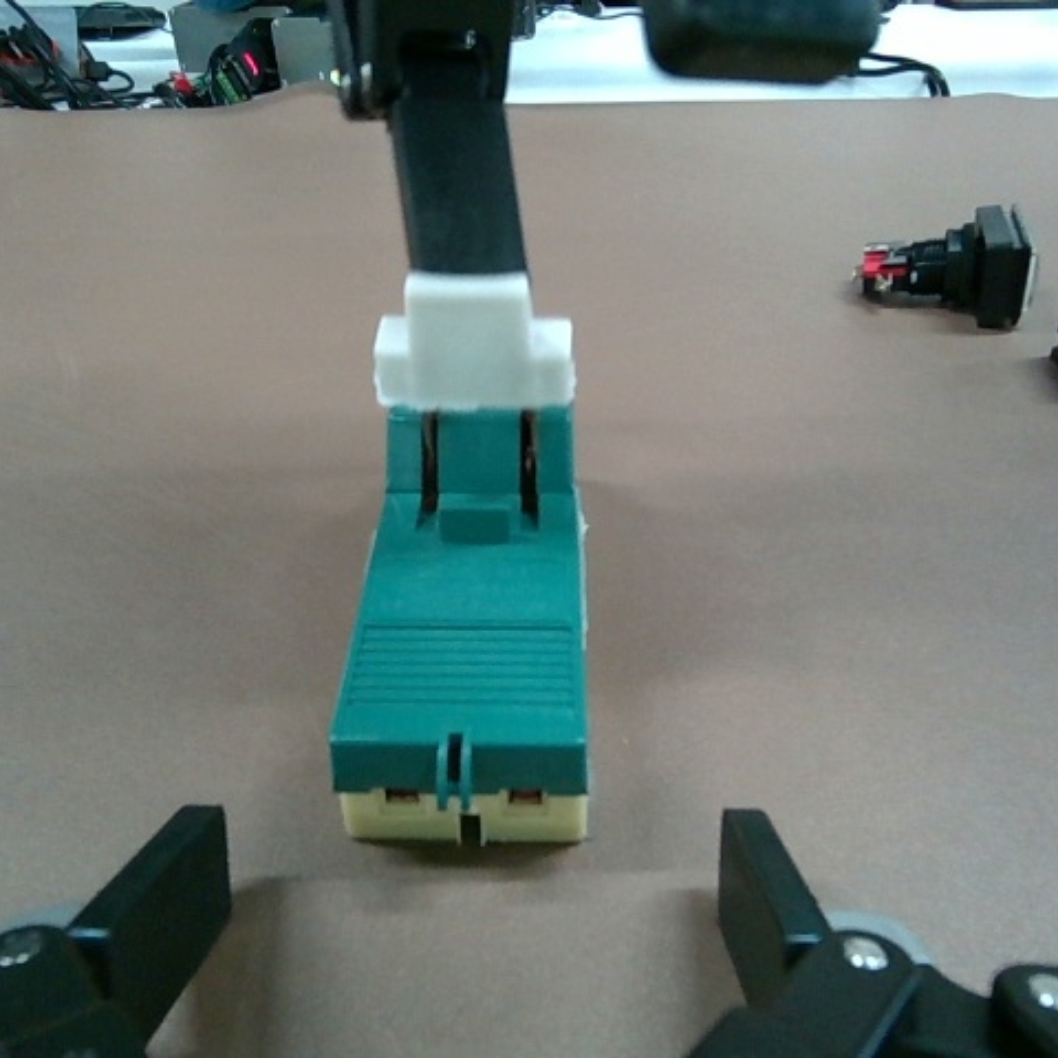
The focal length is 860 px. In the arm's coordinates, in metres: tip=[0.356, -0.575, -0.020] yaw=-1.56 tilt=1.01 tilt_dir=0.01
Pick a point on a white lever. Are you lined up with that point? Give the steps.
White lever: pixel (477, 353)
Going straight down, the gripper lands at: (471, 861)
Gap right in the image ≈ 0.002 m
Gap up in the image ≈ 0.062 m
Image right, in the arm's axes = (cos(yaw), sin(yaw)) = (cos(-1.56), sin(-1.56)) = (0.011, -1.000)
Image up, in the arm's axes = (-sin(yaw), cos(yaw)) = (1.000, 0.011)
Move = gap right * image right + gap up * image up = 0.002 * (0.011, -1.000) + 0.062 * (1.000, 0.011) = (0.062, -0.001) m
Goal = tip + move = (0.356, -0.575) + (0.062, -0.001) = (0.418, -0.576) m
Length of the move = sqrt(0.062^2 + (-0.001)^2) = 0.062 m
Lined up (within 0.02 m)? 0.062 >= 0.02, so no
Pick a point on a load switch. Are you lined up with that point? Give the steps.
Load switch: pixel (463, 664)
Going straight down, the gripper lands at: (471, 861)
Gap right in the image ≈ 0.000 m
Gap up in the image ≈ 0.015 m
Image right, in the arm's axes = (cos(yaw), sin(yaw)) = (cos(-1.56), sin(-1.56)) = (0.011, -1.000)
Image up, in the arm's axes = (-sin(yaw), cos(yaw)) = (1.000, 0.011)
Move = gap right * image right + gap up * image up = 0.000 * (0.011, -1.000) + 0.015 * (1.000, 0.011) = (0.015, 0.000) m
Goal = tip + move = (0.356, -0.575) + (0.015, 0.000) = (0.371, -0.575) m
Length of the move = sqrt(0.015^2 + 0.000^2) = 0.015 m
Lined up (within 0.02 m)? 0.015 < 0.02, so yes
